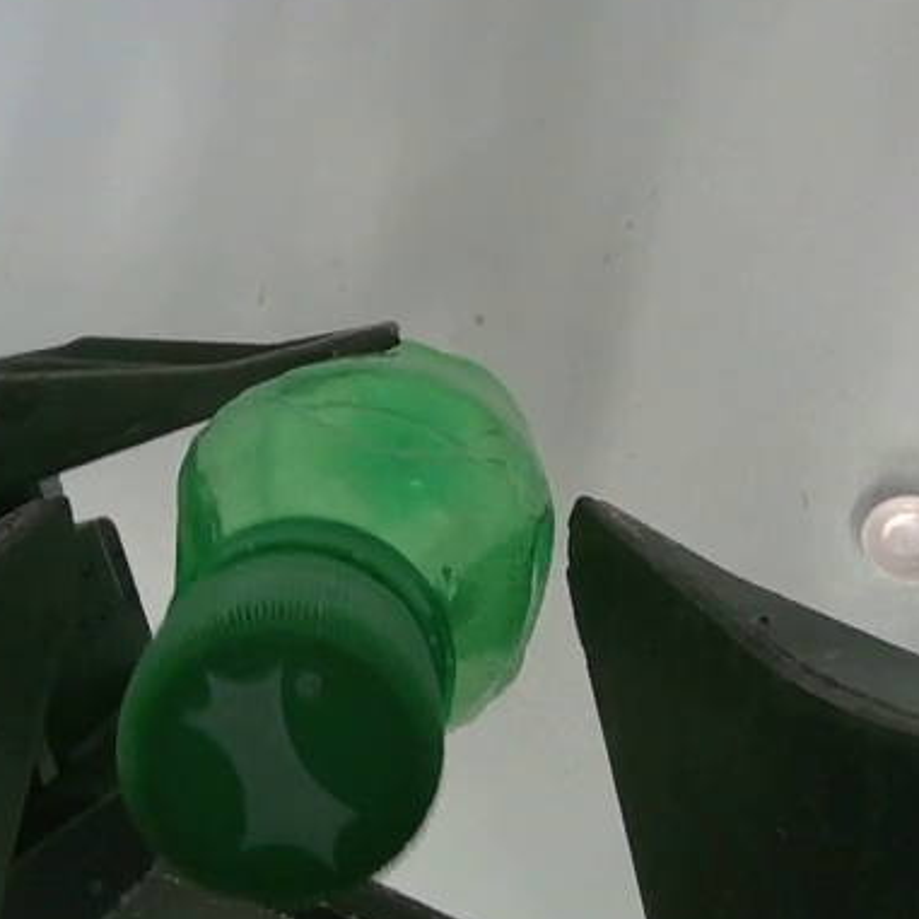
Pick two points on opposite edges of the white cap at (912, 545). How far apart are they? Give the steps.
Actual size ~ 3.0 cm
Endpoints: (912, 498), (912, 582)
Size in the image = 582 - 498 = 84 px
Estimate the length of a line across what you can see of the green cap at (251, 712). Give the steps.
Actual size ~ 2.9 cm
Endpoints: (143, 658), (429, 801)
Size in the image = sqrt((429 - 143)**2 + (801 - 658)**2) = 320 px
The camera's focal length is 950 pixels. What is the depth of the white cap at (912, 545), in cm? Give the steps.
Distance = focal length * actual size / size in the image = 950 * 3.0 / 84 = 33.9 cm
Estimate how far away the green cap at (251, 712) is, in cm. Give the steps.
Distance = focal length * actual size / size in the image = 950 * 2.9 / 320 = 8.6 cm
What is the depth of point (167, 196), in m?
0.47
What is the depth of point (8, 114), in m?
0.52
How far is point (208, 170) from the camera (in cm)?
46.3
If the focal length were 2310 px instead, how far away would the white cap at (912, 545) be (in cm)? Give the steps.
Distance = focal length * actual size / size in the image = 2310 * 3.0 / 84 = 82.5 cm
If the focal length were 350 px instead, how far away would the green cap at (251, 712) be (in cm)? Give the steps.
Distance = focal length * actual size / size in the image = 350 * 2.9 / 320 = 3.2 cm
